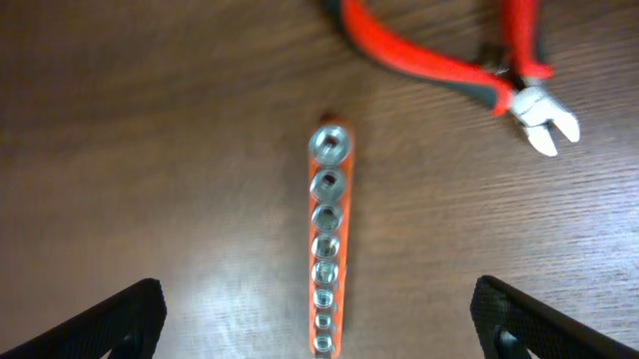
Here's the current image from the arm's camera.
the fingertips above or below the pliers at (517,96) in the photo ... Below.
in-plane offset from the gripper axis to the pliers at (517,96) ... 0.07 meters right; 0.05 meters up.
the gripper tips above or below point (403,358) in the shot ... Above.
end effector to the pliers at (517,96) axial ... 0.05 meters.
